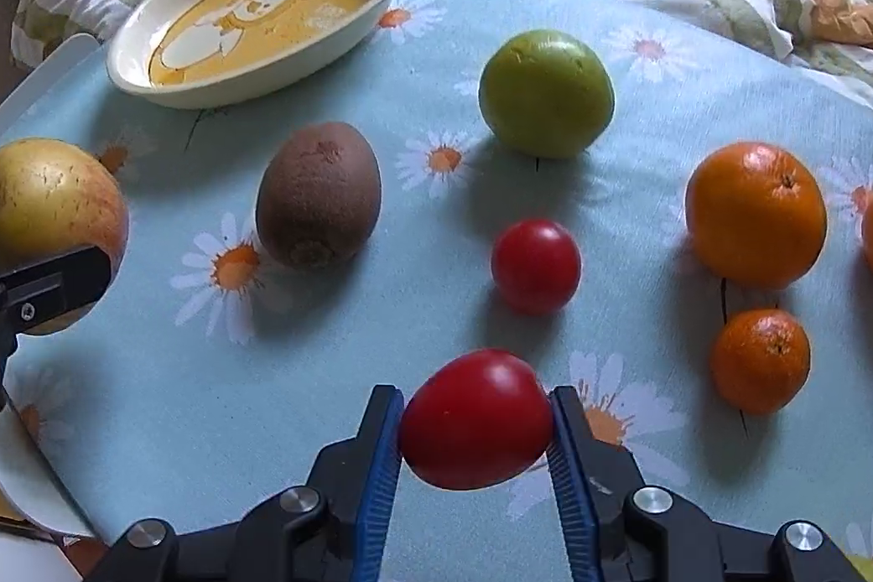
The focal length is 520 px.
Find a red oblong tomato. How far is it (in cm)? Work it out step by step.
Pixel: (475, 425)
Opposite edges: (443, 367), (504, 479)
Size in pixels = sqrt((504 - 443)**2 + (479 - 367)**2) = 128 px
Physical size ~ 2.7 cm
Distance = focal length * physical size / size in pixels = 520 * 2.7 / 128 = 11.0 cm
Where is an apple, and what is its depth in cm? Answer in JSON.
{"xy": [38, 202], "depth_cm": 11.6}
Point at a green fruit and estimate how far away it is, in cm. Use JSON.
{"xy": [545, 92], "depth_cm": 18.4}
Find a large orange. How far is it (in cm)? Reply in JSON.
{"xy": [755, 205], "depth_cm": 15.5}
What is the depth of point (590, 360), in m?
0.175
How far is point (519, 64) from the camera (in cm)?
18.5
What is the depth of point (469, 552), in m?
0.145
